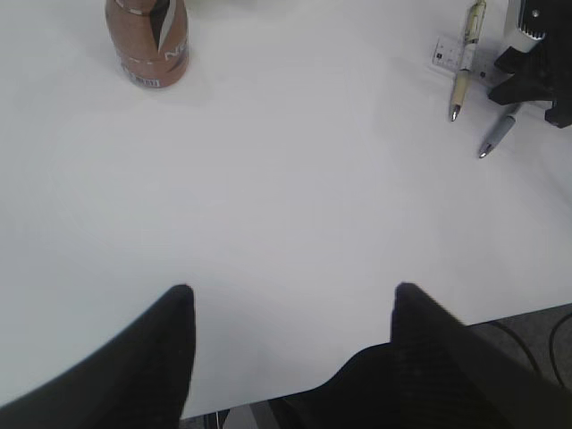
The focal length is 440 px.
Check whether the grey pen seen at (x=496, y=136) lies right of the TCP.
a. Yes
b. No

a.

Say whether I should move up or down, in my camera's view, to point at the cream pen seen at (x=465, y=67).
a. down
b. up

b.

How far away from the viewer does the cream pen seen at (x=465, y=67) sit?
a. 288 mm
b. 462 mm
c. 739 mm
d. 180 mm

b.

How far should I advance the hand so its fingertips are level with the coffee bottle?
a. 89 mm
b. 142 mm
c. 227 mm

c.

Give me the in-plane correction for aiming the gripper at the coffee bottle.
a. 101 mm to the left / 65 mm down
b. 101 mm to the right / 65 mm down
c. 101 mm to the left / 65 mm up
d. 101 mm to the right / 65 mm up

c.

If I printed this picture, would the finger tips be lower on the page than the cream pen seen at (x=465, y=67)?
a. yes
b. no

a.

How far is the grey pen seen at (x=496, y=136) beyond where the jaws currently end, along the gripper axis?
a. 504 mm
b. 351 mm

b.

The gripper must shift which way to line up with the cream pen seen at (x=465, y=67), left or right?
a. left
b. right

b.

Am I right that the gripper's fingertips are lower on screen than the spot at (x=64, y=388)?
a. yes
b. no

b.

